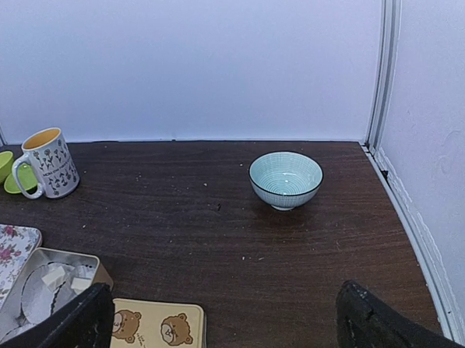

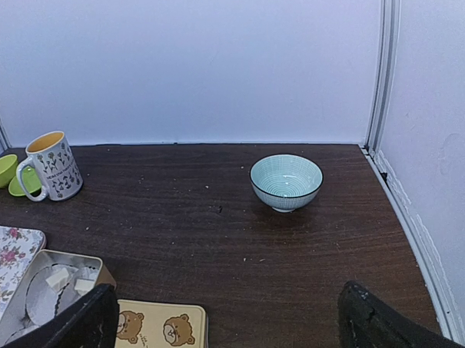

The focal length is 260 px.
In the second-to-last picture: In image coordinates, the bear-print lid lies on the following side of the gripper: left.
